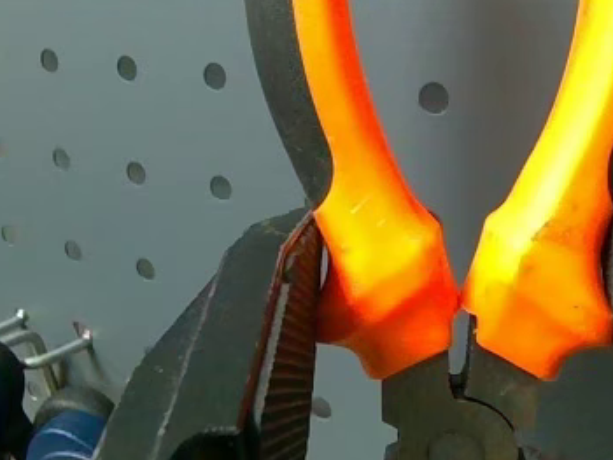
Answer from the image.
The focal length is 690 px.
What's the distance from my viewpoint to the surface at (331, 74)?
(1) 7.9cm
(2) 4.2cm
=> (1) 7.9cm
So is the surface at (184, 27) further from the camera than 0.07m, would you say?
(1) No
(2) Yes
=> (2) Yes
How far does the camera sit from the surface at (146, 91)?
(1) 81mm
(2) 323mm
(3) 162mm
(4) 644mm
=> (3) 162mm
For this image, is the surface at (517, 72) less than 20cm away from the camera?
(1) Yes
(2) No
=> (1) Yes
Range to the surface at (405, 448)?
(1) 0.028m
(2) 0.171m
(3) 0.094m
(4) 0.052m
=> (3) 0.094m
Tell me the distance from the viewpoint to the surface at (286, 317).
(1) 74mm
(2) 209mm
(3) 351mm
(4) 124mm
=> (1) 74mm
